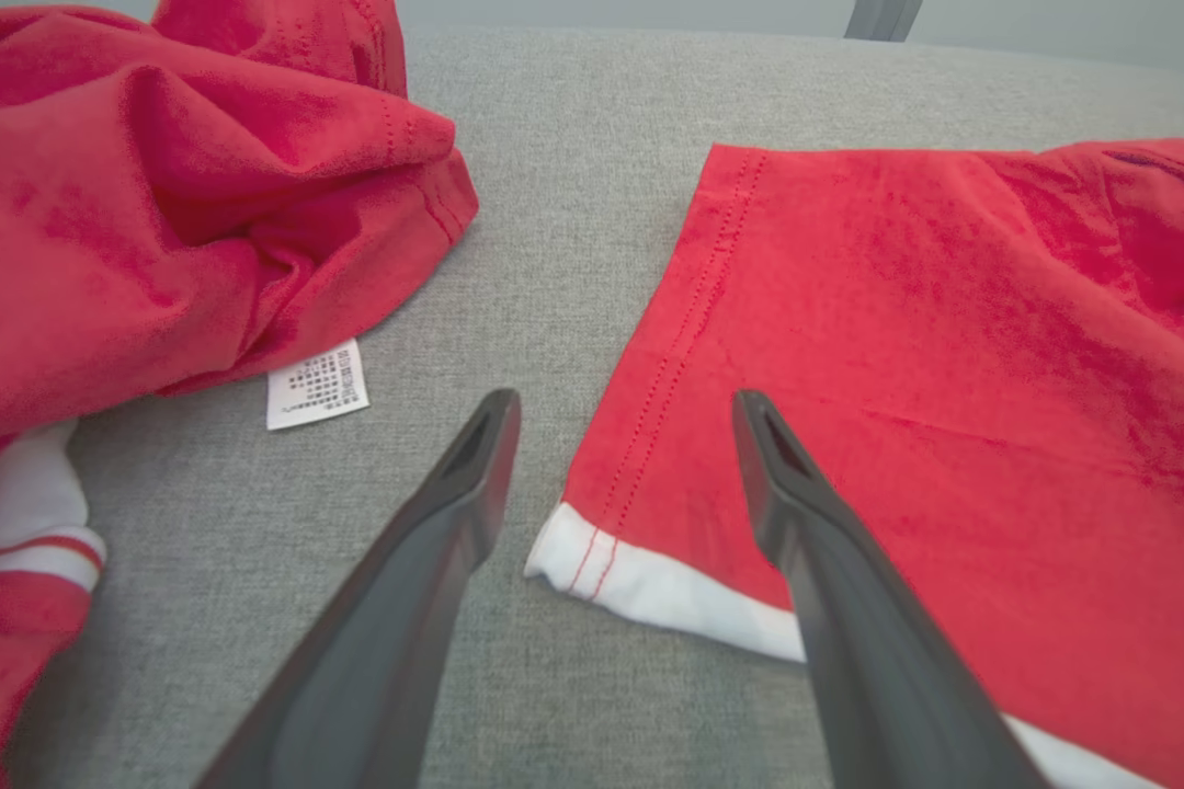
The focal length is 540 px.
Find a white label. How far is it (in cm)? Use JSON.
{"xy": [315, 387], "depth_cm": 15.1}
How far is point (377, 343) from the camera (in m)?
0.160
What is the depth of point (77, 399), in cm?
10.4
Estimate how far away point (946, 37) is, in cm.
57.8
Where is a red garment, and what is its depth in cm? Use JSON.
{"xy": [193, 198], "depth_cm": 12.7}
